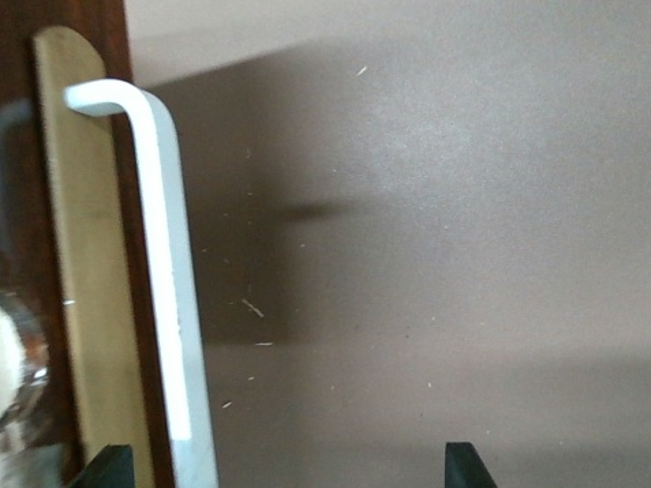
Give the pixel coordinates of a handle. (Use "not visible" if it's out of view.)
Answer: (172, 325)
